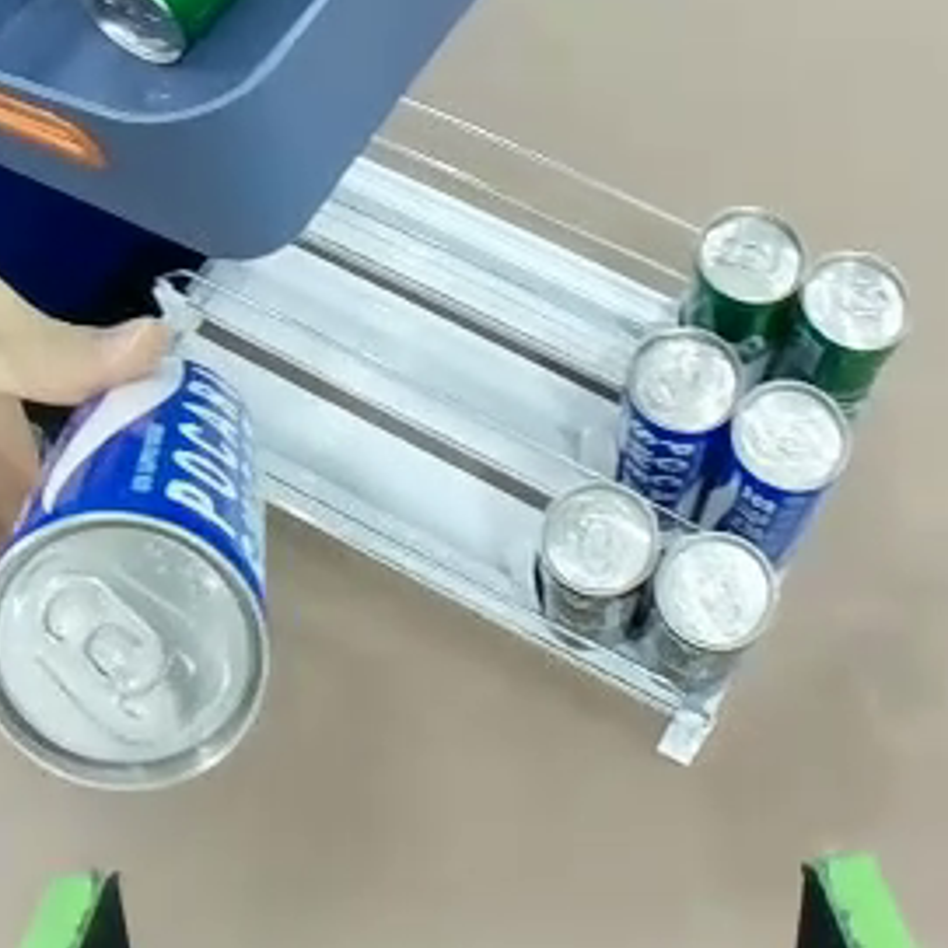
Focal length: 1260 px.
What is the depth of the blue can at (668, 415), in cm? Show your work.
Physical span ~ 4.6 cm
Opposite edges: (623, 400), (722, 433)
Span in pixels = sqrt((722 - 623)**2 + (433 - 400)**2) = 104 px
Distance from the camera = focal length * physical span / span in pixels = 1260 * 4.6 / 104 = 55.7 cm
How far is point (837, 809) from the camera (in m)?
0.614
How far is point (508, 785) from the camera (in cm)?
62.8
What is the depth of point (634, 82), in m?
0.772
